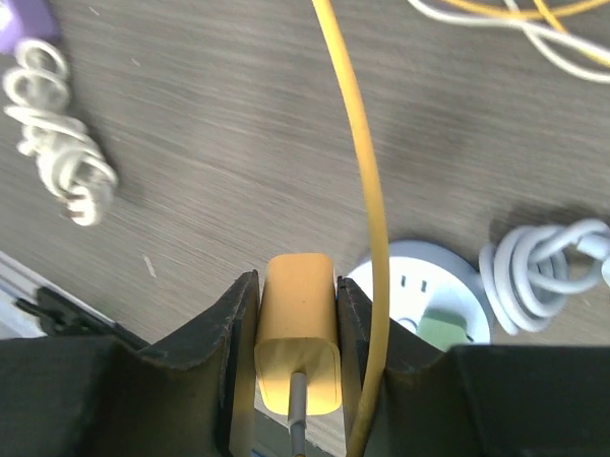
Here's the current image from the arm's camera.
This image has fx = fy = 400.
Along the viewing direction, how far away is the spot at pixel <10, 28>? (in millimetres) 330
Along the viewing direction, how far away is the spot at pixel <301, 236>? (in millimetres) 303
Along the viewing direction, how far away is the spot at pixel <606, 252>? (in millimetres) 198
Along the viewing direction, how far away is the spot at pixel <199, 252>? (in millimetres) 358
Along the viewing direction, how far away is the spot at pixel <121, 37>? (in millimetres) 321
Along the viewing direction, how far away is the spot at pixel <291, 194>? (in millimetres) 296
